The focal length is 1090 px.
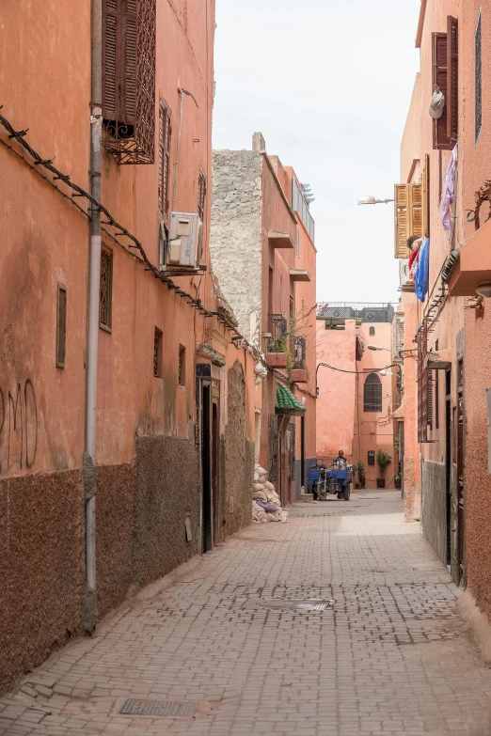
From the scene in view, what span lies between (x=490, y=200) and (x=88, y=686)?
4.57 metres

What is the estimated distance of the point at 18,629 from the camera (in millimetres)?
6910

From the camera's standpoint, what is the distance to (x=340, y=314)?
66562 mm

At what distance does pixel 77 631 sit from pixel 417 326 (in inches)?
596

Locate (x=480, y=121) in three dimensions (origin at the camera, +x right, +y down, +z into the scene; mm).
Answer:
(2063, -2166, 9586)

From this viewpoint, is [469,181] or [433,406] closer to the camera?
[469,181]

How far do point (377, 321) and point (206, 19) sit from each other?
5285cm

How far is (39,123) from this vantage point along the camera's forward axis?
25.0ft

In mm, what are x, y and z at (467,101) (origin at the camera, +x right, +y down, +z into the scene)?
(2185, -2614, 10711)

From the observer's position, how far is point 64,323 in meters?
8.27

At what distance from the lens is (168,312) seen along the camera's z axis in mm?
13414

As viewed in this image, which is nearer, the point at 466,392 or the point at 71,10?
the point at 71,10

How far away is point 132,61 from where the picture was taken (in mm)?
9695

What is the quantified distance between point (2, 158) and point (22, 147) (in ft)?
1.54

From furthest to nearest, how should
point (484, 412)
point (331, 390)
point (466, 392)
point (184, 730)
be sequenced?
point (331, 390), point (466, 392), point (484, 412), point (184, 730)

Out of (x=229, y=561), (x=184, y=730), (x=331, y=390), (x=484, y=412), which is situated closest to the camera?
(x=184, y=730)

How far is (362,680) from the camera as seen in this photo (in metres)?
7.63

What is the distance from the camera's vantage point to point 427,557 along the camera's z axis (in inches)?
623

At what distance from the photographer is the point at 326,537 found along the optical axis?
1992cm

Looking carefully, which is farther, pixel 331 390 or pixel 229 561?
pixel 331 390

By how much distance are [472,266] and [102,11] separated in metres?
4.23

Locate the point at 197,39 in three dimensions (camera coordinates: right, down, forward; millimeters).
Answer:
(-681, -4706, 15633)

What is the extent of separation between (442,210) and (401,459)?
35.0 meters
